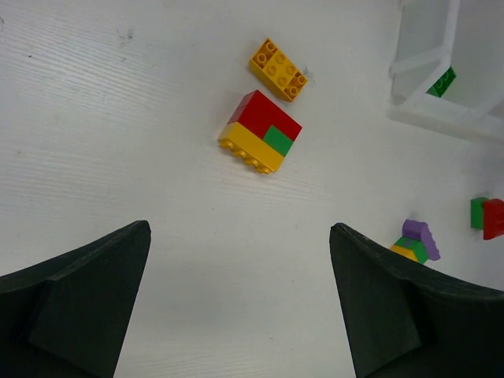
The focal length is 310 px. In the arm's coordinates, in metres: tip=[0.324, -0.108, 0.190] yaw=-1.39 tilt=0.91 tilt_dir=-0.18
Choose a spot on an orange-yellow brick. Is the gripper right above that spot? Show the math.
Orange-yellow brick: pixel (278, 69)
Going straight down, the gripper lands at: (171, 202)
Error right in the image ≈ 0.104 m
Error up in the image ≈ 0.136 m
Image right, in the arm's axes = (cos(yaw), sin(yaw)) = (cos(-1.39), sin(-1.39)) = (0.180, -0.984)
Image up, in the arm's axes = (-sin(yaw), cos(yaw)) = (0.984, 0.180)
Move = error right · image right + error up · image up = 0.104 · (0.180, -0.984) + 0.136 · (0.984, 0.180) = (0.153, -0.078) m
Target = tip + move = (0.324, -0.108) + (0.153, -0.078) = (0.477, -0.186) m
Distance to move = √(0.153² + (-0.078)²) = 0.172 m
Lined up (within 0.02 m)? 0.172 ≥ 0.02, so no
